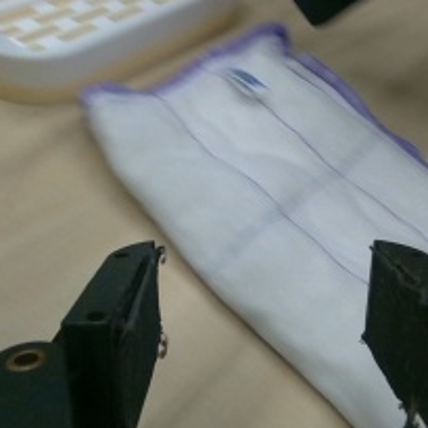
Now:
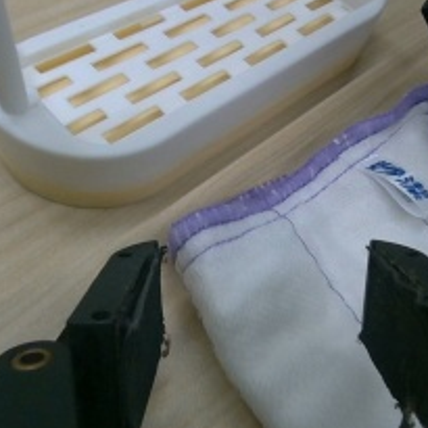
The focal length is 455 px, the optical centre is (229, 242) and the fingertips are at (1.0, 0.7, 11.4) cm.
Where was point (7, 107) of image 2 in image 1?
out of view
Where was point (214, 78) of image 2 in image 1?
[131, 11]
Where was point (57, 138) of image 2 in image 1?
[10, 46]
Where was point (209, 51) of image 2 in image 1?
out of view
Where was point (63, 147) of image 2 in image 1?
[14, 50]
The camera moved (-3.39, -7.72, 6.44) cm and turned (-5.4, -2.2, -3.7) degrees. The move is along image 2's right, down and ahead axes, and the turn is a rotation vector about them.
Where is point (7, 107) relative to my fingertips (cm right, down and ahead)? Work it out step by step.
In image 1: out of view, so can't triangulate
Depth by eye ≈ 11.7 cm
Right of the camera = (x - centre x) × depth / focal length = (7 - 229) × 11.7 / 455 = -5.7 cm
Down from the camera = (y - centre y) × depth / focal length = (107 - 242) × 11.7 / 455 = -3.5 cm
From the fingertips = (right, down, depth) - fingertips = (-5.7, -3.5, 11.7) - (1.0, 0.7, 11.4) = (-6.7, -4.2, 0.3) cm
Between the fingers? no
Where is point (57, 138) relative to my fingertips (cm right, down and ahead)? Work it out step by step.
In image 1: (10, 46)
Lens distortion: small
With the camera's turn undone = (10, 46) rotated by (5.4, 2.2, 3.7) degrees = (36, -17)
Parallax in y = -17 - 138 = -155 px
Pixels from centre = -17 - 242 = -259 px
Depth = (focal length × move down - pixels from centre × move ahead) / parallax = (455 × (-7.72) - (-259) × 6.44) / (-155) = (-3512.6 - (-1667.96)) / (-155) = -1844.64 / (-155) = 11.9 cm
Right of the camera = (x - centre x) × depth / focal length = (57 - 229) × 11.9 / 455 = -4.5 cm
Down from the camera = (y - centre y) × depth / focal length = (138 - 242) × 11.9 / 455 = -2.7 cm
From the fingertips = (right, down, depth) - fingertips = (-4.5, -2.7, 11.9) - (1.0, 0.7, 11.4) = (-5.5, -3.4, 0.5) cm
Between the fingers? no
